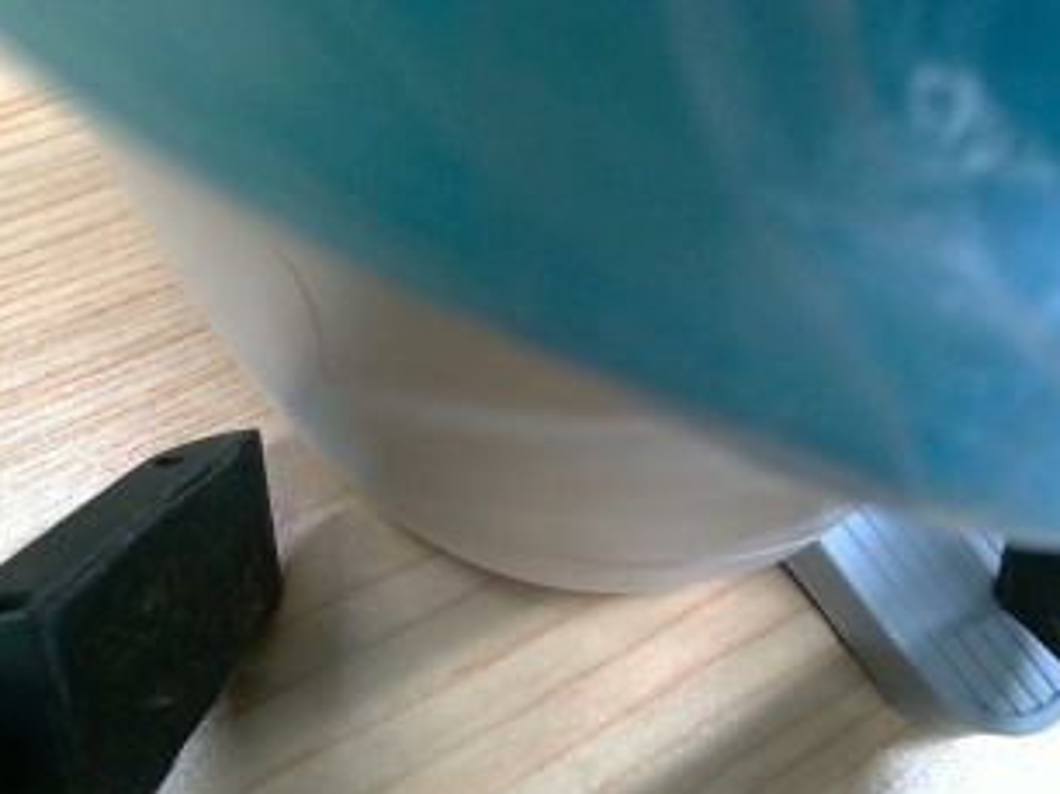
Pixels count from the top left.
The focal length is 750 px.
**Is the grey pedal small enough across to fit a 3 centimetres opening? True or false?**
true

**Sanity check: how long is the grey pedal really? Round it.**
3 centimetres

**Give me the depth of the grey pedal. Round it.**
8 centimetres

